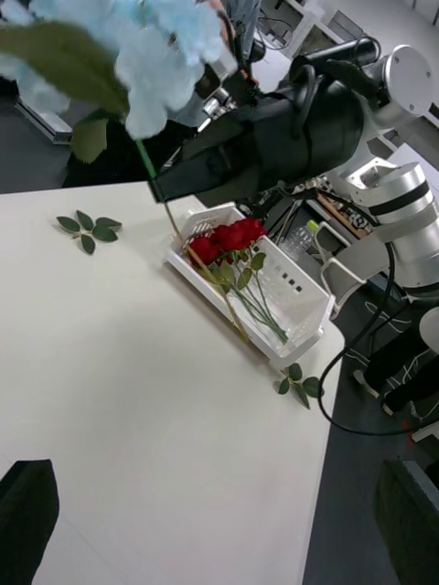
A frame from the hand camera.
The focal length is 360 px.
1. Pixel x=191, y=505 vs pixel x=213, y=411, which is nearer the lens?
pixel x=191, y=505
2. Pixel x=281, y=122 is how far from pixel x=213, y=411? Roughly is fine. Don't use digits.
seventeen inches
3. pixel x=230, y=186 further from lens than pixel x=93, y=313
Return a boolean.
false
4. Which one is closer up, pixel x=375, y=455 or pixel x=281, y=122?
pixel x=281, y=122
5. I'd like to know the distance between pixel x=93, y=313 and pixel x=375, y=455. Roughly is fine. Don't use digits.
eighty-five inches
